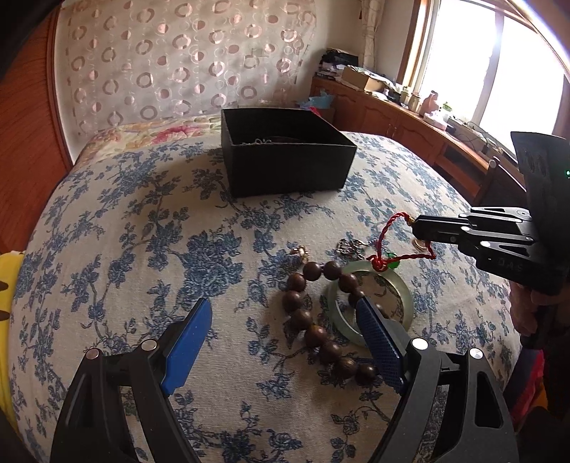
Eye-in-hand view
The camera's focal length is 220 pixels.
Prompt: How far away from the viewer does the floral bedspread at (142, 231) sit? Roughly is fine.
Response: approx. 0.17 metres

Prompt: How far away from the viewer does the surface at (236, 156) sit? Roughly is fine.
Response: approx. 0.17 metres

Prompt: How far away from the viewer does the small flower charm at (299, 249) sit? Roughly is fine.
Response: approx. 0.16 metres

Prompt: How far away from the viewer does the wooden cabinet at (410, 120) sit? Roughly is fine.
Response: approx. 1.09 metres

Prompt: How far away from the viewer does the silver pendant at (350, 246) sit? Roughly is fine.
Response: approx. 0.19 metres

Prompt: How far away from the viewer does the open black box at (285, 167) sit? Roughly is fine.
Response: approx. 0.20 metres

